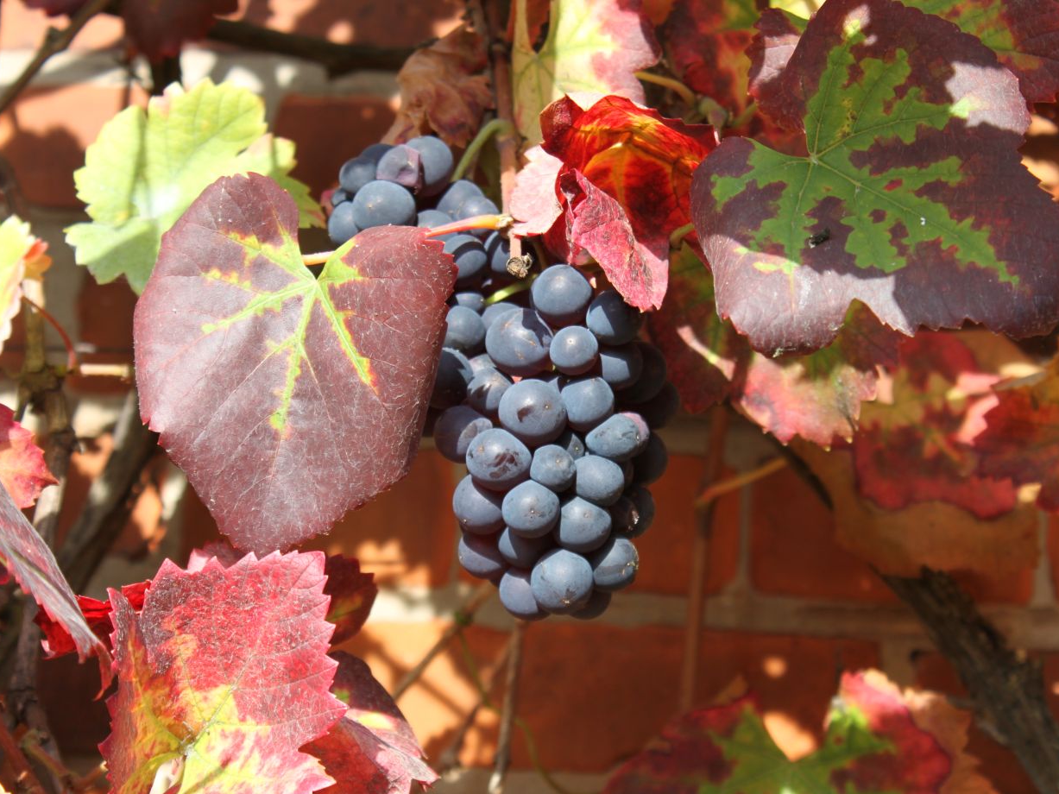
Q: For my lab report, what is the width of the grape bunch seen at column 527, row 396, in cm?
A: 6.2 cm.
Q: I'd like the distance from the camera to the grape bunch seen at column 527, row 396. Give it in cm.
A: 40.9 cm.
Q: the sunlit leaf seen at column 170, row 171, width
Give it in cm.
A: 7.3 cm.
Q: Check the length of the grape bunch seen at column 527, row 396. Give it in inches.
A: 5.1 in.
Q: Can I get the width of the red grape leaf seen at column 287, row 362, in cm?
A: 9.0 cm.
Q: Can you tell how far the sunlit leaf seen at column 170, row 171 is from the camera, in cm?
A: 49.6 cm.
